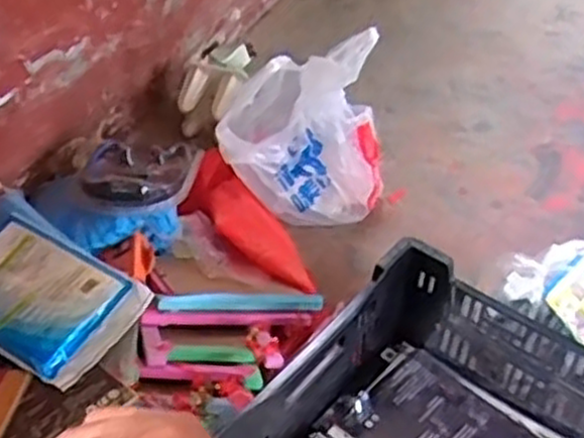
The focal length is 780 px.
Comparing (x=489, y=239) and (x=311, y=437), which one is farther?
(x=489, y=239)

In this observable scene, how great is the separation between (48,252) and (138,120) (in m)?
0.538

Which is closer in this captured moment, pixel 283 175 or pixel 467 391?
pixel 467 391

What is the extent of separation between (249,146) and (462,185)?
0.431 m

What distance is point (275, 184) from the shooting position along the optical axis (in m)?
1.181

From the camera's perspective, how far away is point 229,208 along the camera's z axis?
116.1 centimetres

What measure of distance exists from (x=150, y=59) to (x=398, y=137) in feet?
1.594

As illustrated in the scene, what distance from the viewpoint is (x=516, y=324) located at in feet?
2.969

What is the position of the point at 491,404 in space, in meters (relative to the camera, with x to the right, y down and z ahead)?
(0.250, 0.231, 0.968)

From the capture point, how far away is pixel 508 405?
37.93 inches

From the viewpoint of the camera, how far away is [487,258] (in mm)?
1230

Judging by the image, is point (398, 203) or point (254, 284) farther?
point (398, 203)

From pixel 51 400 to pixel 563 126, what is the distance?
1.137 m

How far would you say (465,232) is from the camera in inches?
50.32

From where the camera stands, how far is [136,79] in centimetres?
137.8

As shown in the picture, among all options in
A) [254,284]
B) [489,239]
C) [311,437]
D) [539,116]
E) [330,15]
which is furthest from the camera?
[330,15]

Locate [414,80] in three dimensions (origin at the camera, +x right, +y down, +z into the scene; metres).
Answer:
(0.264, -0.300, 1.673)

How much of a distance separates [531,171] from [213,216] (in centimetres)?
60.2

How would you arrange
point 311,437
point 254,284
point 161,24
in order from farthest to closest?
point 161,24 > point 254,284 > point 311,437

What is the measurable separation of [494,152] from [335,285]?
1.612 feet

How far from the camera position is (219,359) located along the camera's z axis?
88.0 centimetres

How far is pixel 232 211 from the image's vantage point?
1158 mm

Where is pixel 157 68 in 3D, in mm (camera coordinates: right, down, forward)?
(-251, -282, 1450)
